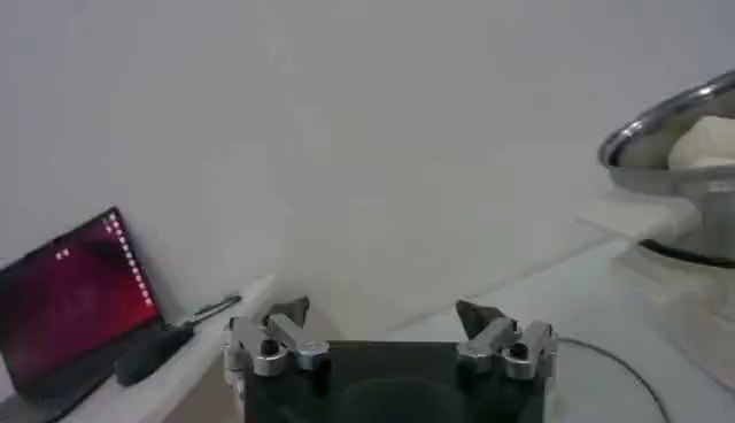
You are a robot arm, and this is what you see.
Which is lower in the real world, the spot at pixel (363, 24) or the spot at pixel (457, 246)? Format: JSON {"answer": "spot at pixel (457, 246)"}
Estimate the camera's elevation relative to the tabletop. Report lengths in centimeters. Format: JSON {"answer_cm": 34.7}
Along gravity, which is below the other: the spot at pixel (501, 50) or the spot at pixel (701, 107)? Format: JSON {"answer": "spot at pixel (701, 107)"}
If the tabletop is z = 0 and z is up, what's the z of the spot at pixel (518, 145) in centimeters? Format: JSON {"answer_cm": 21.4}
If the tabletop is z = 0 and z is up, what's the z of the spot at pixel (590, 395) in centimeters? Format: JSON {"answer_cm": 0.0}
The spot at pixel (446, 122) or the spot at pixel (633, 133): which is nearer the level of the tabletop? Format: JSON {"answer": "spot at pixel (633, 133)"}
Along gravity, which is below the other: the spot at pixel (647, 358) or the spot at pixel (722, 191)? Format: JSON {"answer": "spot at pixel (647, 358)"}
